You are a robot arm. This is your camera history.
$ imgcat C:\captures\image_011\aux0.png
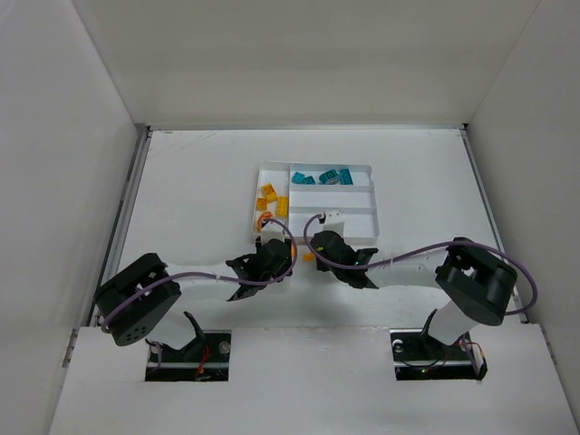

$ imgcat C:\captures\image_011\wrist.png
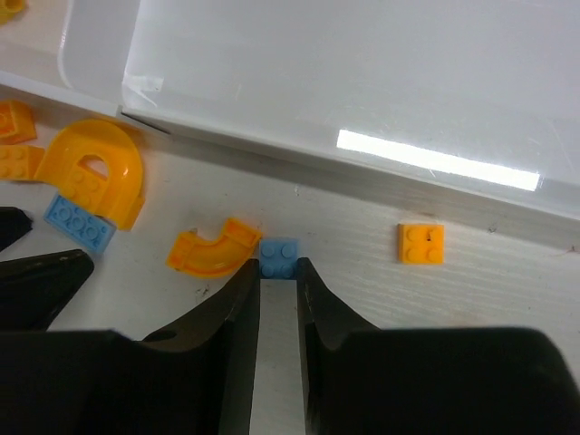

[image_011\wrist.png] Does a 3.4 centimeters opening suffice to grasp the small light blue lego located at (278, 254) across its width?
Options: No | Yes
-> Yes
